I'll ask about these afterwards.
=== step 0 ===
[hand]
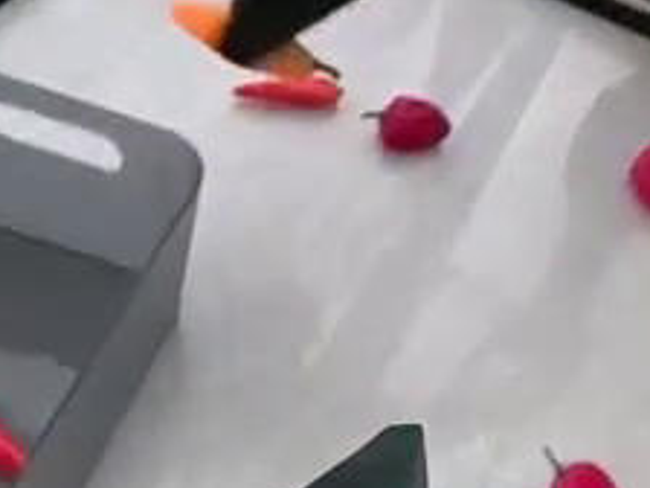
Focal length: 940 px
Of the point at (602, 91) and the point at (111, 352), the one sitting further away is the point at (602, 91).
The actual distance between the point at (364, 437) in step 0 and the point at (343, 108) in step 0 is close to 21 cm.
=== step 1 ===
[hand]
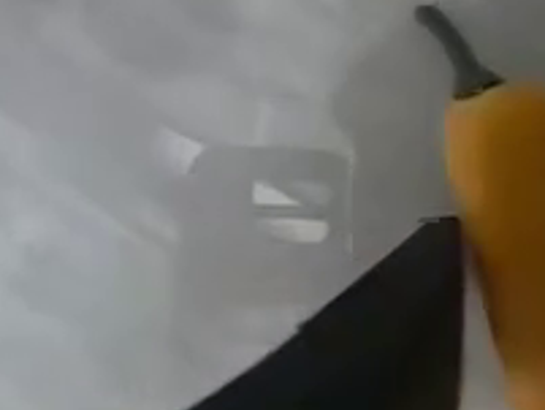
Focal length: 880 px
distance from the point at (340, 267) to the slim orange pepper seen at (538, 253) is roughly 3 cm
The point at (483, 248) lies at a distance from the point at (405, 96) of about 2 cm.
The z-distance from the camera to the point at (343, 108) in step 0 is 54 cm.
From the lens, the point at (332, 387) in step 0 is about 41 cm away.
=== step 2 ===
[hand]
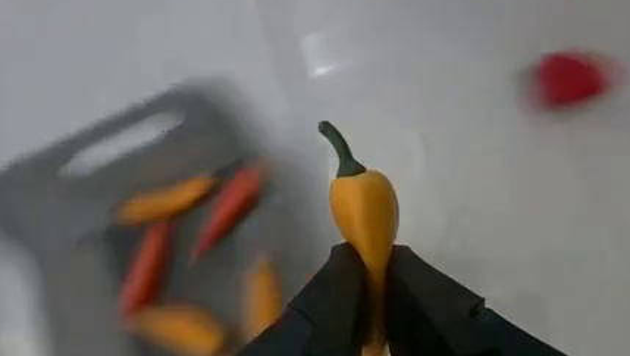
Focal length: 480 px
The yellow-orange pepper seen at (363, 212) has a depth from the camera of 10 cm.
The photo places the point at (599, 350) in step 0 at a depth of 44 cm.
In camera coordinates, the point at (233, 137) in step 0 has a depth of 51 cm.
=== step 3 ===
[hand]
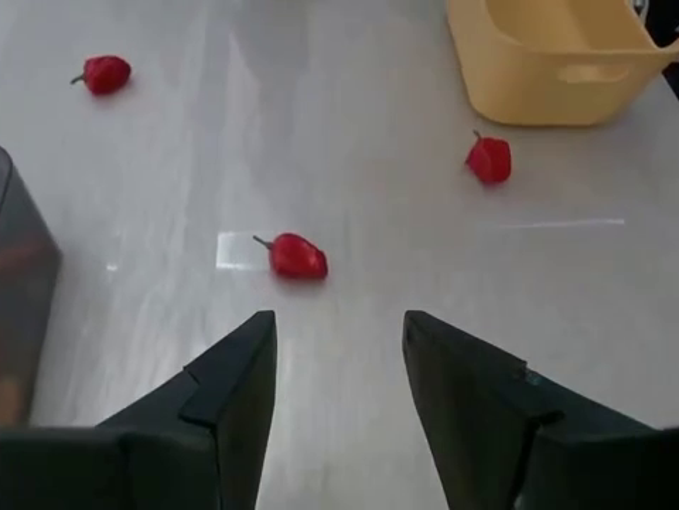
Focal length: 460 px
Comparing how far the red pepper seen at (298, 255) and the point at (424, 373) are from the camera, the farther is the red pepper seen at (298, 255).
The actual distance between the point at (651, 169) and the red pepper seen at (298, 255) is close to 29 cm.
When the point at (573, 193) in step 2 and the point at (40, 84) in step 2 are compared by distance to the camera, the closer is the point at (573, 193) in step 2.
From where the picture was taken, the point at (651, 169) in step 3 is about 38 cm away.
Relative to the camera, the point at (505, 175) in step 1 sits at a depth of 9 cm.
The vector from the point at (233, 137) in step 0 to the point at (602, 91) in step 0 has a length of 24 cm.
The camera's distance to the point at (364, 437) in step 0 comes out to 40 cm.
